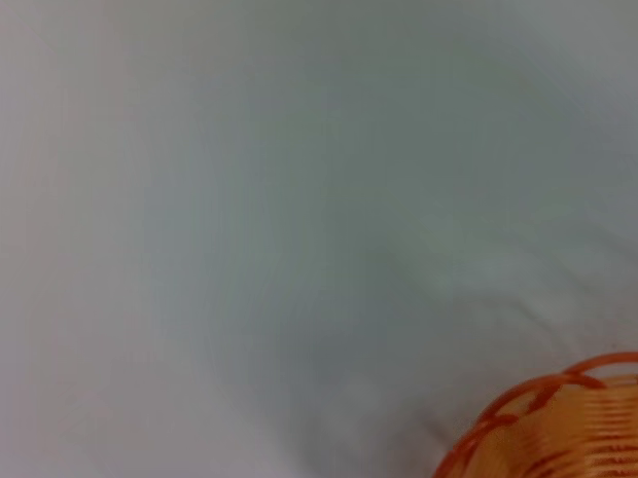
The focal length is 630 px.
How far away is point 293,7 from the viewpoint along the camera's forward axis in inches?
10.40

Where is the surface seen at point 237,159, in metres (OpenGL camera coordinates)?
(-0.032, 0.031, -0.244)

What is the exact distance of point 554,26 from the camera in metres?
0.26

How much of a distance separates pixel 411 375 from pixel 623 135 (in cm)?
12.7

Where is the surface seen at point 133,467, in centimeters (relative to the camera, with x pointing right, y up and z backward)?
(-6.2, -7.6, -21.1)

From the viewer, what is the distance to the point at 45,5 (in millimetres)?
263

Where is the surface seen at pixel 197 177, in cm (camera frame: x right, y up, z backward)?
(-4.7, 2.4, -24.1)

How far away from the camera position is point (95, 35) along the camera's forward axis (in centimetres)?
25.9

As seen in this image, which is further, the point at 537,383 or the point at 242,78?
the point at 242,78

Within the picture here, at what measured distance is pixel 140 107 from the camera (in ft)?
0.82

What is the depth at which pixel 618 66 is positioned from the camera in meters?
0.26

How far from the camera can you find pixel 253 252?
23.3 centimetres

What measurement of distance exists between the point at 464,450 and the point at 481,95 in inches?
5.37

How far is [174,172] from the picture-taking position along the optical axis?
0.793 ft

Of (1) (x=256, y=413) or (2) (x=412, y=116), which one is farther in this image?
(2) (x=412, y=116)

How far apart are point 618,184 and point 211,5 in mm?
178

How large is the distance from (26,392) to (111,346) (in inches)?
1.25

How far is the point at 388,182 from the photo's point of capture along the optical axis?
242 millimetres

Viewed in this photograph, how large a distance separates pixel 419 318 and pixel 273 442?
67mm

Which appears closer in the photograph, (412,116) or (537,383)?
(537,383)

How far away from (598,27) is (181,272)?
0.20m
